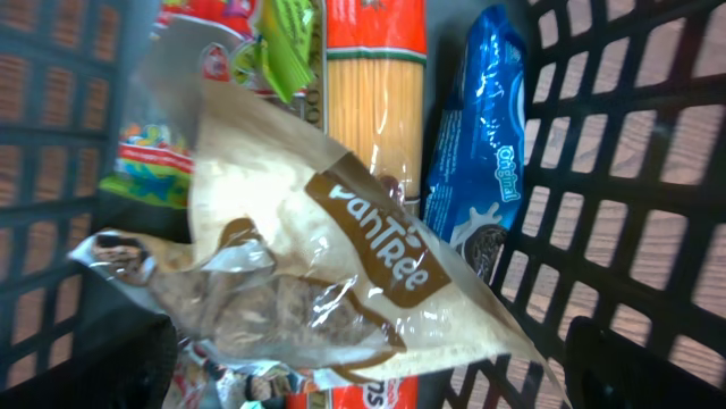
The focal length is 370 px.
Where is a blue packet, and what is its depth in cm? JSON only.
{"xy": [474, 175], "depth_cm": 20.2}
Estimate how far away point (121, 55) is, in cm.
19.7
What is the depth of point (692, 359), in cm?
11.2
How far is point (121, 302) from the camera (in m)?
0.225
